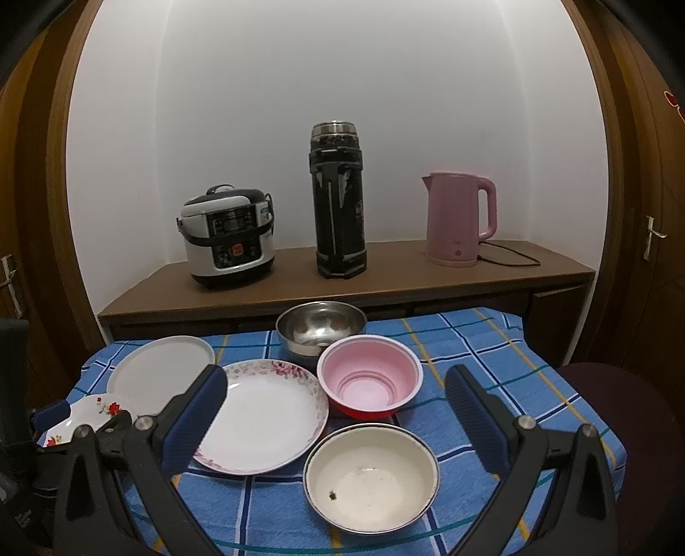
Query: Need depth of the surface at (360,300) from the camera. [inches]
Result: 19.0 inches.
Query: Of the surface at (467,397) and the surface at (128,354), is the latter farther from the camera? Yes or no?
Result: Yes.
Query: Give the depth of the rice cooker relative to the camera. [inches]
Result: 19.2 inches.
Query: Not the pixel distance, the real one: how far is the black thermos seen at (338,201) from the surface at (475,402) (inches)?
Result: 18.1 inches.
